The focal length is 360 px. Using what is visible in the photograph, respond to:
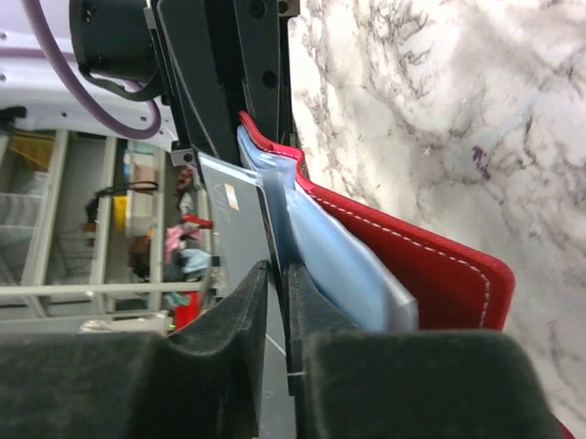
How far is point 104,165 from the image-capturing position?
2.496m

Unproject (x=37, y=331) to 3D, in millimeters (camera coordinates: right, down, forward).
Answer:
(-1556, 659, 2131)

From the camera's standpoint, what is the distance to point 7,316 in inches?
82.94

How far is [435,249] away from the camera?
91 mm

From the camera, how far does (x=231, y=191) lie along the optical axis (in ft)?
0.492

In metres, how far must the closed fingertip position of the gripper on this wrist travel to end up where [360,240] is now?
0.050

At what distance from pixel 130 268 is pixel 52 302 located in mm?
474

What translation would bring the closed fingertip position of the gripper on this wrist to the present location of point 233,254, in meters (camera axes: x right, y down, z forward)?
(-0.025, -0.003, 0.030)

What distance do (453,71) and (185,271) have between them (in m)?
2.094

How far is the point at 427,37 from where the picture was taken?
275 millimetres

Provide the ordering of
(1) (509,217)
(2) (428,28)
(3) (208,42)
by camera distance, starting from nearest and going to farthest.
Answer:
(3) (208,42) → (1) (509,217) → (2) (428,28)

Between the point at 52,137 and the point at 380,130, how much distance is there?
2869mm

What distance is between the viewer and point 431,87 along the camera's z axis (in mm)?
269

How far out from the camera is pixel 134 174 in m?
2.489

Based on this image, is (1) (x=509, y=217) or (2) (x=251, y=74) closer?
(2) (x=251, y=74)

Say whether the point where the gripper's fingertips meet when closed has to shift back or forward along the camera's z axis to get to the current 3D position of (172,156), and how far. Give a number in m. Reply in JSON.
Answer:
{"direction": "forward", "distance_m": 0.078}

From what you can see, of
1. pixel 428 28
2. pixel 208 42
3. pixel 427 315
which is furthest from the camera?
pixel 428 28

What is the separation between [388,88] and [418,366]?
0.323 meters

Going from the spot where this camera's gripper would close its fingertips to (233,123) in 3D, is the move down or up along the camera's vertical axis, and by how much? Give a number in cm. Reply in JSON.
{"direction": "up", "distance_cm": 7.0}

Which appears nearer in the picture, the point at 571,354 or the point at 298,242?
the point at 298,242

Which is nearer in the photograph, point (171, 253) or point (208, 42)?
point (208, 42)

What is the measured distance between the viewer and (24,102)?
34.0 centimetres

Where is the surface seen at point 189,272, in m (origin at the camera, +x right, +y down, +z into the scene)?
(-0.635, 0.300, 2.150)

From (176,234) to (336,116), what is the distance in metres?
2.119

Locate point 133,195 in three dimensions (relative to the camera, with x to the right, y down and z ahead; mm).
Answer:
(-1089, -180, 2390)

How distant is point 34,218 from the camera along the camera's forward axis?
2168 mm

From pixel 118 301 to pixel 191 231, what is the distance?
0.762 meters
